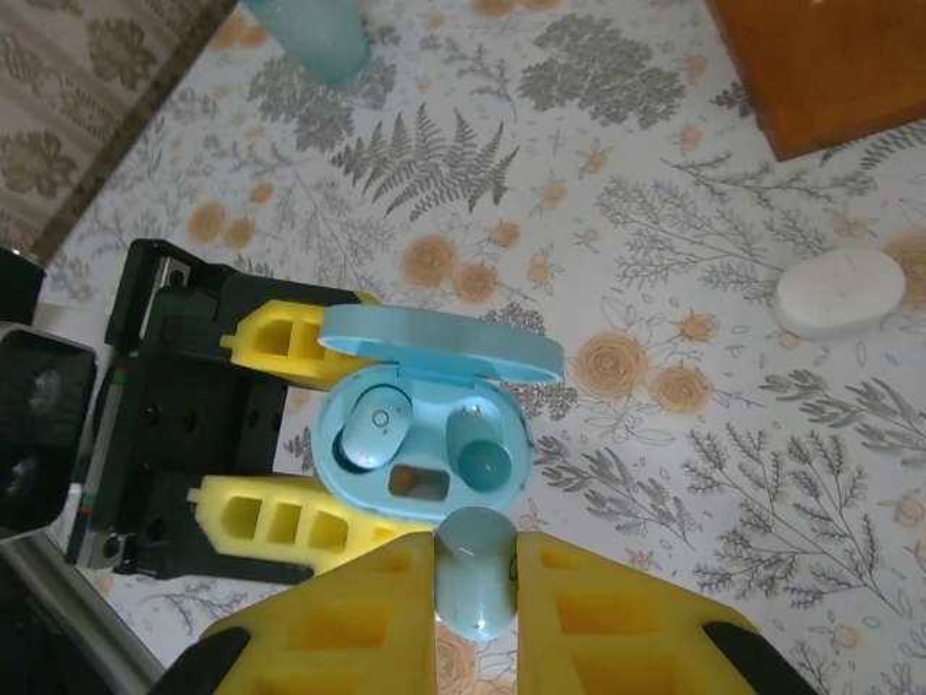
1. Please estimate the fingertips' distance from the raised lid. In cm, please.
~4.5 centimeters
2. Lateral shift needed to align the end effector with the empty socket (cm)?
right by 0.3 centimeters
3. What distance is the open charging case @ 499,435 from the robot's fingertips (cm)?
~6.1 centimeters
4. What distance along the pointing axis separates the jaws from the empty socket (cm)?
~5.7 centimeters
5. State the lateral offset of the white case @ 839,290 with respect to the gripper tips. In cm, please.
right by 19.2 centimeters
6. How far does the arm still need to advance before the fingertips are even with the white case @ 839,290 (cm)?
~20.2 centimeters
7. What's the straight-line gap from fingertip to the pale-blue earbud (cm)?
~0.8 centimeters
